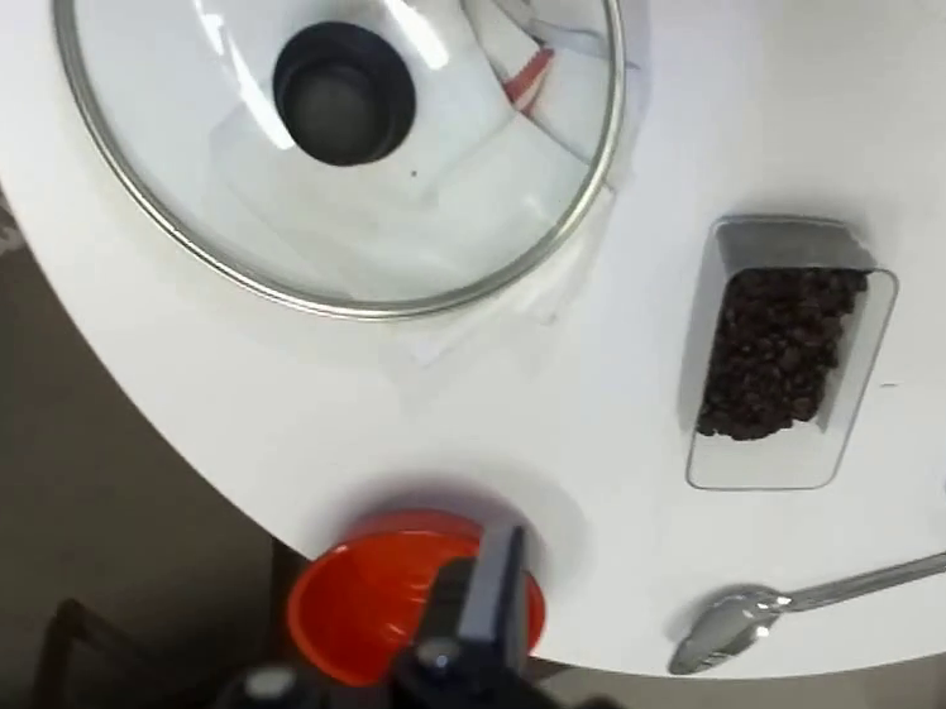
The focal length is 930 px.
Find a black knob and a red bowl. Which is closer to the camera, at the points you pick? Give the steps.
Black knob: pixel (344, 90), depth ~ 37.7 cm
Red bowl: pixel (356, 602), depth ~ 63.5 cm
Depths: 37.7 < 63.5
Closer: black knob
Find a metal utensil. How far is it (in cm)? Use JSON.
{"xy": [737, 614], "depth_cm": 71.9}
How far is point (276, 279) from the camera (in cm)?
49.1
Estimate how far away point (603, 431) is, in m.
0.596
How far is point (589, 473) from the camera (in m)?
0.622
